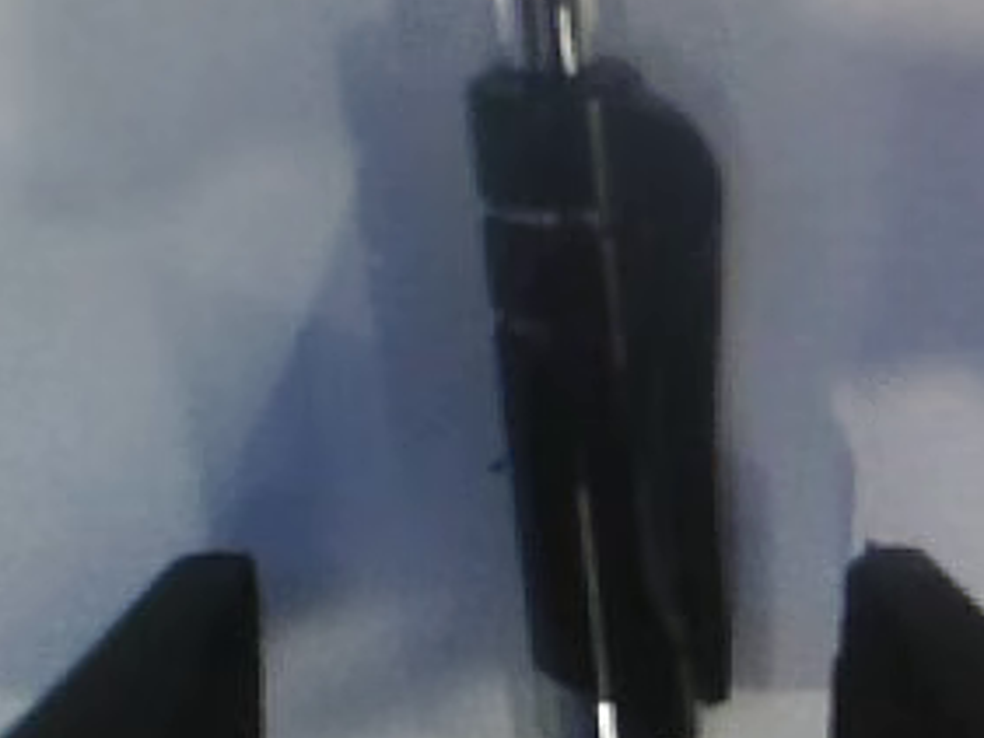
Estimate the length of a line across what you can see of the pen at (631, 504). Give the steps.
Actual size ~ 1.4 cm
Opposite edges: (515, 516), (717, 496)
Size in the image = sqrt((717 - 515)**2 + (516 - 496)**2) = 203 px
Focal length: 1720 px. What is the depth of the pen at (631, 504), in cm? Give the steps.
Depth = focal length * actual size / size in the image = 1720 * 1.4 / 203 = 11.9 cm
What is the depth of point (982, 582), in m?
0.128
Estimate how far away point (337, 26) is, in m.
0.112
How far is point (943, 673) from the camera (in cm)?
9.8
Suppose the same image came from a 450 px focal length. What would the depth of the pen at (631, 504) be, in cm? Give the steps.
Depth = focal length * actual size / size in the image = 450 * 1.4 / 203 = 3.1 cm
